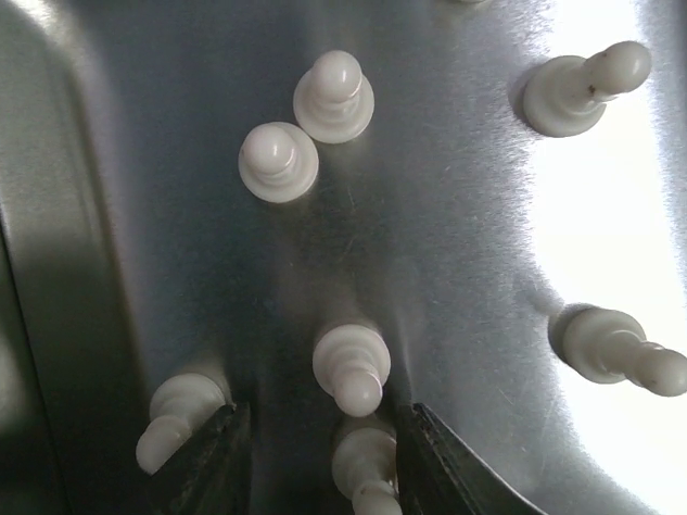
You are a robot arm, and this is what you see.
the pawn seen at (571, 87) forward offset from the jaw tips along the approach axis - 2.2 cm
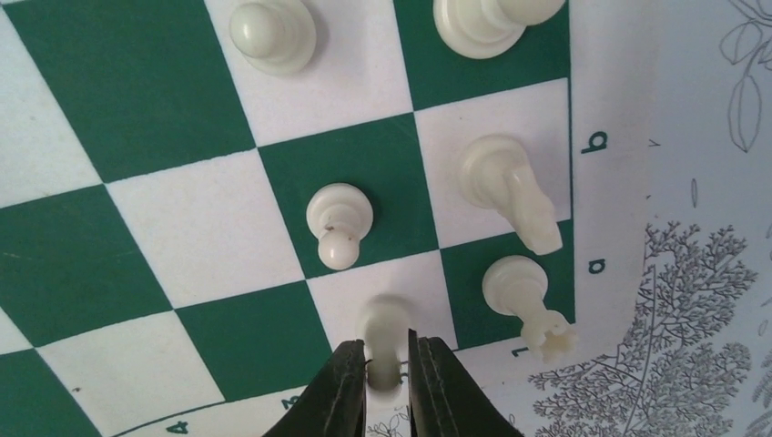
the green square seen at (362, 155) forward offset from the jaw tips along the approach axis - 1.9 cm
